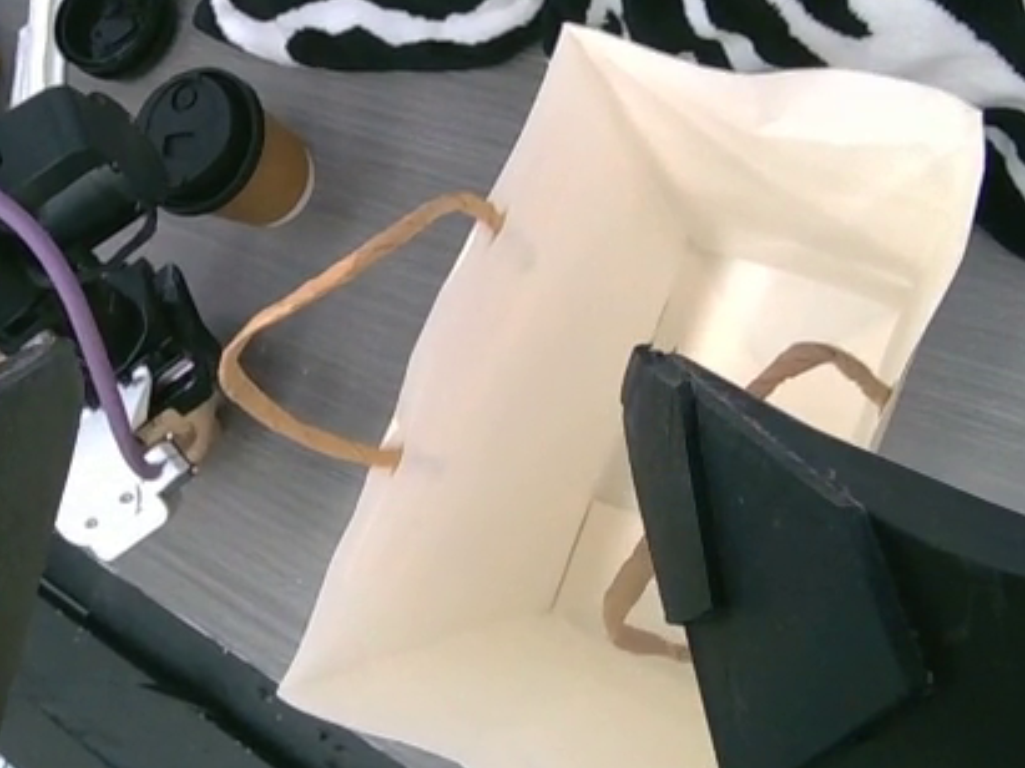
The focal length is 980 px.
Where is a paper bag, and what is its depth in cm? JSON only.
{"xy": [657, 153], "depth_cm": 37.2}
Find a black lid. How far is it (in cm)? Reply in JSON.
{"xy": [113, 16], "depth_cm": 72.6}
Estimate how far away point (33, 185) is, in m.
0.388
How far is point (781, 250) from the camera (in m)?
0.465
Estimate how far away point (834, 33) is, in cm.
41.0
